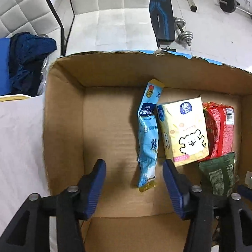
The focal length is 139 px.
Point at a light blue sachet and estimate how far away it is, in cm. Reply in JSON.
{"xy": [148, 134], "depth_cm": 17.7}
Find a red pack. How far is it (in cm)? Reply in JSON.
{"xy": [221, 130], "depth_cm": 18.5}
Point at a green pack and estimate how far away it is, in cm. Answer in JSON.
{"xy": [220, 175], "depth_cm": 17.2}
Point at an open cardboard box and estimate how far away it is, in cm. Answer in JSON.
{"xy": [64, 116], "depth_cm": 14.6}
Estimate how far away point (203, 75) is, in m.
0.15
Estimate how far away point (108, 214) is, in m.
0.20
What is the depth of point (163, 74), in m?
0.15
